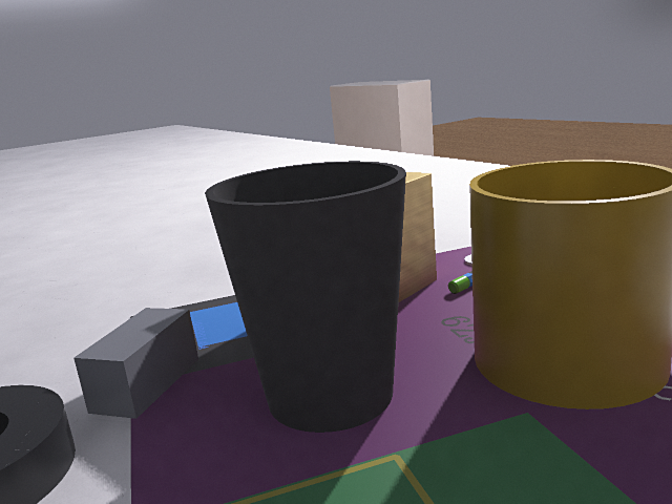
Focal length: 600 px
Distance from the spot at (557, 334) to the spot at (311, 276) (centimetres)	9.4
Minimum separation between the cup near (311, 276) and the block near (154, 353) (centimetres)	4.6
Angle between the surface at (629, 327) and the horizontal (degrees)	90
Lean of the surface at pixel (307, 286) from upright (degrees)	7
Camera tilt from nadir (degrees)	72
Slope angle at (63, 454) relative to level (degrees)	90
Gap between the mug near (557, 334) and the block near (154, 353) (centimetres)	13.2
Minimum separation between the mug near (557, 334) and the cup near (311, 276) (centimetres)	2.9
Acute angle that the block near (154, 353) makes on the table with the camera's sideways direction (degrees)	73
